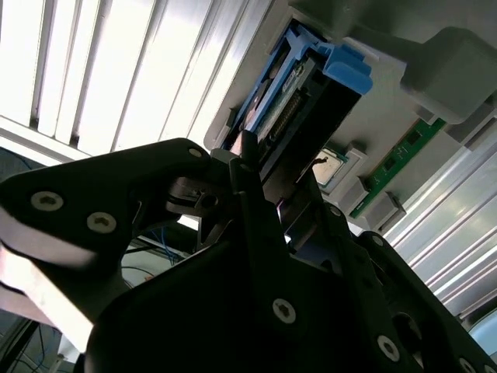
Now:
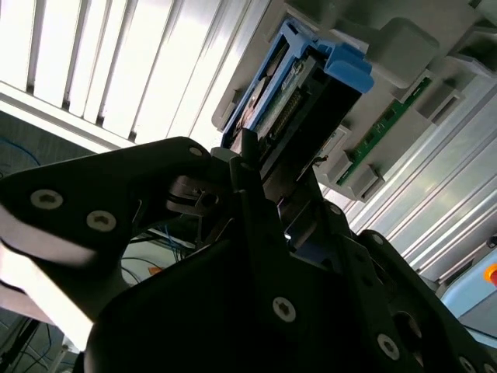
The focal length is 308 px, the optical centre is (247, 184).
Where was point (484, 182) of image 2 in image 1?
out of view
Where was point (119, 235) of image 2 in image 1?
on the gripper
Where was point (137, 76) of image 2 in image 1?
[115, 90]
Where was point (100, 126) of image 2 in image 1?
[75, 147]
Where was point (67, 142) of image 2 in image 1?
hidden
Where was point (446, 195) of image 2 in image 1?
[474, 225]
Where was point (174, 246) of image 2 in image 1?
[171, 255]
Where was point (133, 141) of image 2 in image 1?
hidden
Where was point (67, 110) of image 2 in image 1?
[35, 129]
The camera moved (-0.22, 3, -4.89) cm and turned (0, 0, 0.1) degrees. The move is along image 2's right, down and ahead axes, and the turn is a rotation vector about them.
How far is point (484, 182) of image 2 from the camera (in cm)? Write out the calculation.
Same point in image 1: out of view, so can't triangulate
Depth ≈ 36.3 cm
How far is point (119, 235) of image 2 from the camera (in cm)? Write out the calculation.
Same point in image 1: it moves with the camera, so can't triangulate
Depth ≈ 6.9 cm
